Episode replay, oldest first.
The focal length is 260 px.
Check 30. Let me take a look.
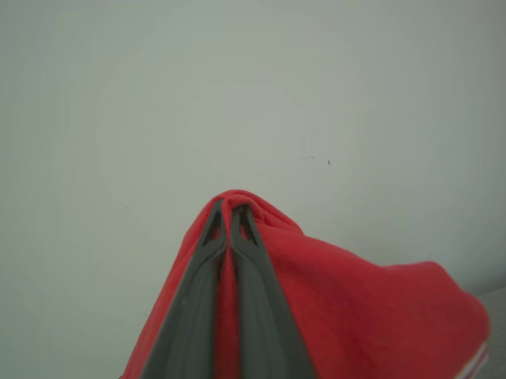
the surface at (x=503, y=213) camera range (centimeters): 49
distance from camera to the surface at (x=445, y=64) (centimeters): 40
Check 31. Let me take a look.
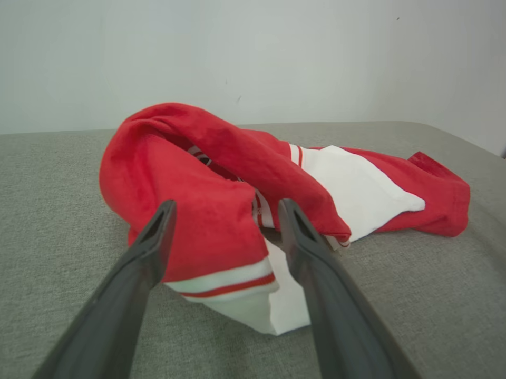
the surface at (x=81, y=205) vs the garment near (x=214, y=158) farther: surface at (x=81, y=205)
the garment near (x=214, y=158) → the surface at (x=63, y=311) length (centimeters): 12
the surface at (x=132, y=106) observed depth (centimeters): 48
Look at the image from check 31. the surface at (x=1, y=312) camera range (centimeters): 13
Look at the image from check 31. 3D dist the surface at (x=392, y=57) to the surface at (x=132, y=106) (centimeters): 63
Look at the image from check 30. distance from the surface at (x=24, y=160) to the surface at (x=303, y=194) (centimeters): 43
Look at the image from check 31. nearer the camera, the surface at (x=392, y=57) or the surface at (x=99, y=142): surface at (x=99, y=142)
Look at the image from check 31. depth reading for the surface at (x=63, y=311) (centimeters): 13
